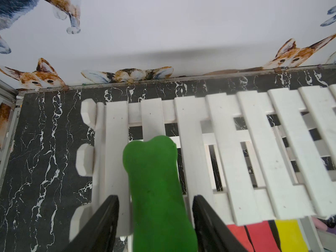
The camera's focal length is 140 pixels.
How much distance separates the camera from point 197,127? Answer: 0.124 m.
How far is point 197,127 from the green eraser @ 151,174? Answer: 0.057 m.
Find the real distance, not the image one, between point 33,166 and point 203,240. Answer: 0.476 m.
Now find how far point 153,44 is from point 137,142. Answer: 0.334 m.
